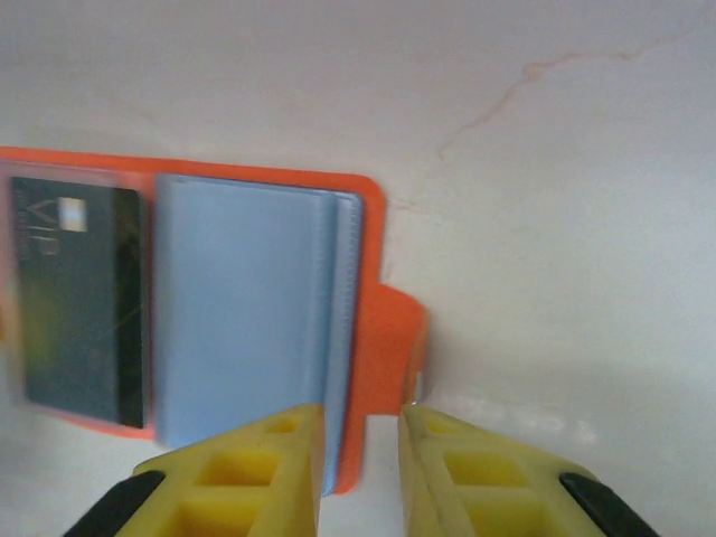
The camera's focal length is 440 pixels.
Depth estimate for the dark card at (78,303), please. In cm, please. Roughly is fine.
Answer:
16
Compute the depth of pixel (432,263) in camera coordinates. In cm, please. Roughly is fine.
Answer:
12
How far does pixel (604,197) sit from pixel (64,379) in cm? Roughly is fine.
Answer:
19
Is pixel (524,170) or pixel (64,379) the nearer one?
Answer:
pixel (524,170)
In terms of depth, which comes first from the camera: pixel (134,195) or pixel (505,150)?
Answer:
pixel (505,150)
